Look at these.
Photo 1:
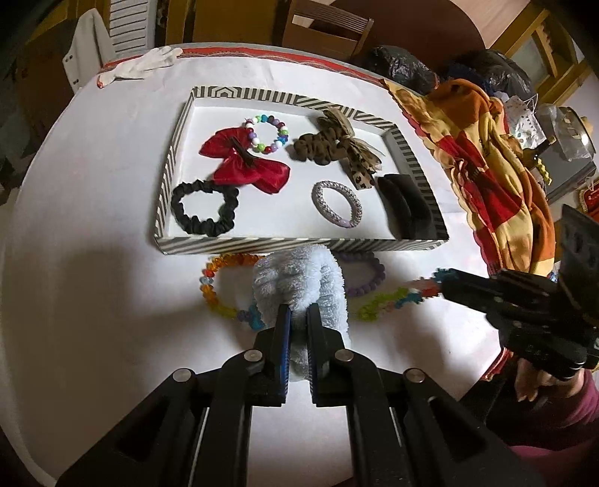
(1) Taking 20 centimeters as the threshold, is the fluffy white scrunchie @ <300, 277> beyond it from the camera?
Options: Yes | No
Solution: No
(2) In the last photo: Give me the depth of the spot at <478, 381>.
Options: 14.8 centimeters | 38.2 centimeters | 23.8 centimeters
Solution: 23.8 centimeters
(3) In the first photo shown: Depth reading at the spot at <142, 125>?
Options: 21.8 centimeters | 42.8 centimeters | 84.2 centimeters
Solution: 21.8 centimeters
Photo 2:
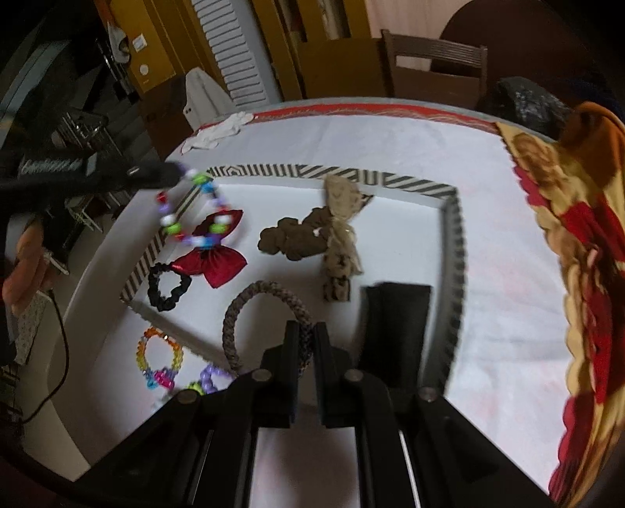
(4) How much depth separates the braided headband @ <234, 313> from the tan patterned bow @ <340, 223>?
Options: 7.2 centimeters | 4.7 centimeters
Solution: 7.2 centimeters
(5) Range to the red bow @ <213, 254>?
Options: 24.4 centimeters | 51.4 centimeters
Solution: 24.4 centimeters
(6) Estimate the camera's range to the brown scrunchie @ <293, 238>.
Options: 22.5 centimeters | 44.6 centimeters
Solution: 22.5 centimeters
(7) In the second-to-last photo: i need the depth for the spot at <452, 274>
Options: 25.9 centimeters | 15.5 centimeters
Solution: 15.5 centimeters
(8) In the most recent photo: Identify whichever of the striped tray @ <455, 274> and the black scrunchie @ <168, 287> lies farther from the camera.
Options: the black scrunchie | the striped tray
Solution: the black scrunchie
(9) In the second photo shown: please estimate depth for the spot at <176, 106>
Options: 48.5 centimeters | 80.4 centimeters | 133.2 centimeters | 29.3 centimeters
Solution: 80.4 centimeters
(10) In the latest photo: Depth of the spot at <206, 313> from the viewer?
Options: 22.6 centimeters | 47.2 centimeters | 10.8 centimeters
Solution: 22.6 centimeters
